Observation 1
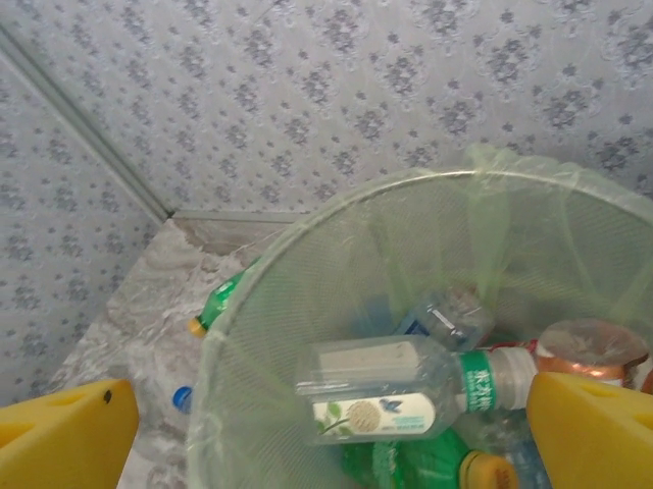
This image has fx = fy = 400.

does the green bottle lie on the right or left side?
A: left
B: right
A
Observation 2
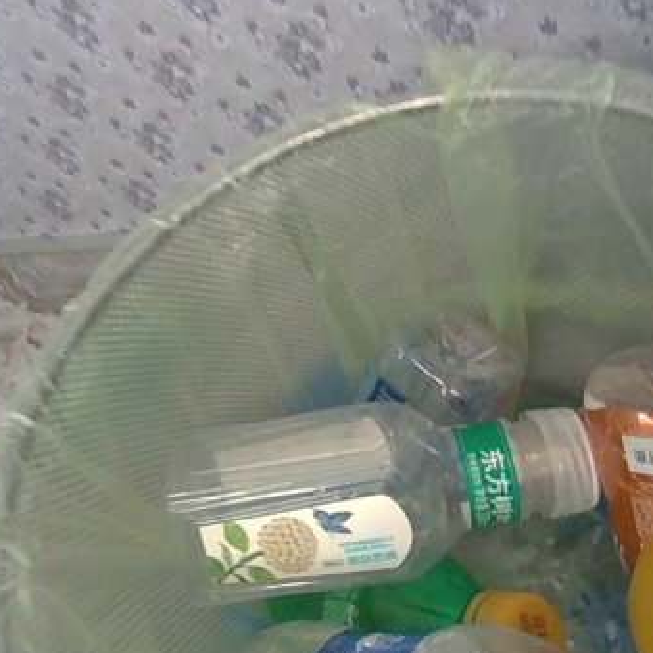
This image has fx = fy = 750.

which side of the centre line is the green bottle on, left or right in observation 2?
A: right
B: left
A
